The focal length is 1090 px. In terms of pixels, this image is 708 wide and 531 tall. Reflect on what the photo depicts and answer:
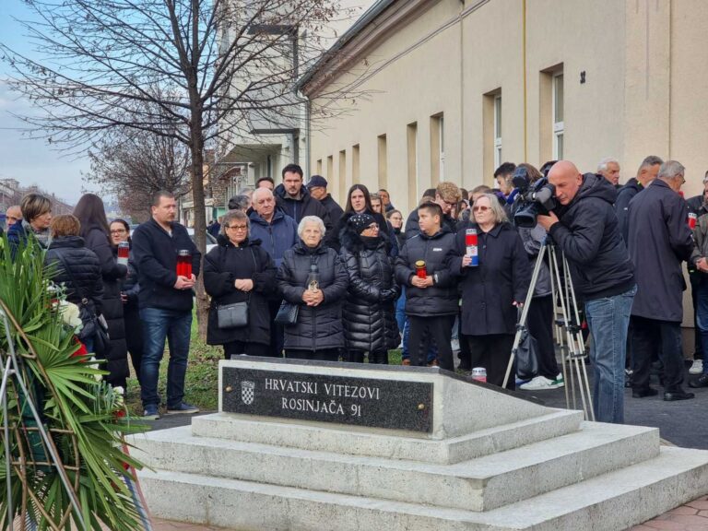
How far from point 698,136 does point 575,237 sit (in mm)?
5546

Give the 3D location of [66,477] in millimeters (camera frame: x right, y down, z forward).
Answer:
(-1078, 794, 4082)

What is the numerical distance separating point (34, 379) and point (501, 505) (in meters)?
2.70

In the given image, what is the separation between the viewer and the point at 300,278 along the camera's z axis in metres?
9.62

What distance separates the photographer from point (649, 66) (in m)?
12.6

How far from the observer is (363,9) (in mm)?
29547

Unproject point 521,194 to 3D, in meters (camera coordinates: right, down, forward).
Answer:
(1.22, -0.52, 7.91)

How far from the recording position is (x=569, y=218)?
7.71 metres

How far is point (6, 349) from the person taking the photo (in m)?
4.10

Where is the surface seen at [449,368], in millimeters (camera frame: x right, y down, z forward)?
(911, 981, 10375)

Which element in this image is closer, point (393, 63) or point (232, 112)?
point (232, 112)

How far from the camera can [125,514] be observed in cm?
429

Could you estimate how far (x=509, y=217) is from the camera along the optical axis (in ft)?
34.5

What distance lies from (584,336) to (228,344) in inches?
179

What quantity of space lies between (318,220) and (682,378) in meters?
3.68

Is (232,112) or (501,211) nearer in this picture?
(501,211)

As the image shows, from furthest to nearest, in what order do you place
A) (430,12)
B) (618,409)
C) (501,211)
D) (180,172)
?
1. (180,172)
2. (430,12)
3. (501,211)
4. (618,409)

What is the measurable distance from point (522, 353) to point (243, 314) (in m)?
2.58

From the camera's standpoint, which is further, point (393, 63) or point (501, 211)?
point (393, 63)

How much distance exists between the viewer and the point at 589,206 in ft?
24.9

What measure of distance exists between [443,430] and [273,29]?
36.0ft

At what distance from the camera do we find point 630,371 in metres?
11.2

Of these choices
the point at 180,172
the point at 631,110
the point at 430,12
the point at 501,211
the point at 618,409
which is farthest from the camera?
the point at 180,172
